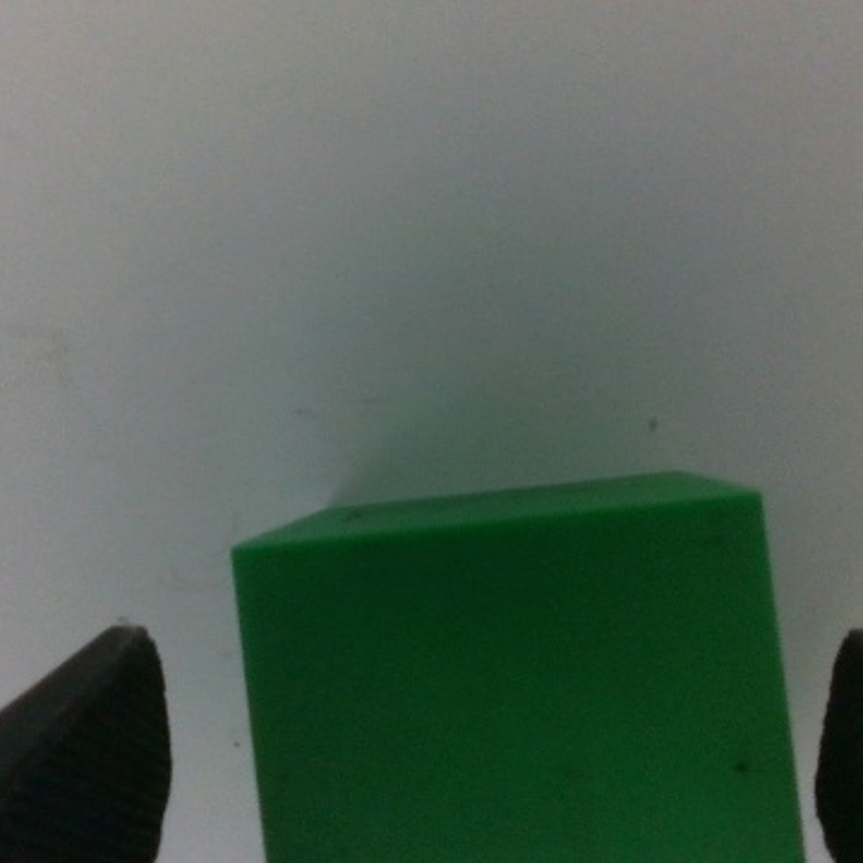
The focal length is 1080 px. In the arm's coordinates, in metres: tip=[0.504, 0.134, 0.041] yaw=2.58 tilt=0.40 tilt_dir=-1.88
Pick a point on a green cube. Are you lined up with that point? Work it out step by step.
Green cube: pixel (514, 672)
Spot straight below the gripper: (492, 718)
Error right in the picture ~ 0.002 m
Error up in the picture ~ 0.007 m
Picture right, in the arm's axes = (cos(yaw), sin(yaw)) = (cos(2.58), sin(2.58)) = (-0.846, 0.533)
Picture up, in the arm's axes = (-sin(yaw), cos(yaw)) = (-0.533, -0.846)
Move = error right * picture right + error up * picture up = 0.002 * (-0.846, 0.533) + 0.007 * (-0.533, -0.846) = (-0.005, -0.005) m
Goal = tip + move = (0.504, 0.134) + (-0.005, -0.005) = (0.499, 0.129) m
Length of the move = sqrt((-0.005)**2 + (-0.005)**2) = 0.007 m
Lined up (within 0.02 m)? 0.007 < 0.02, so yes
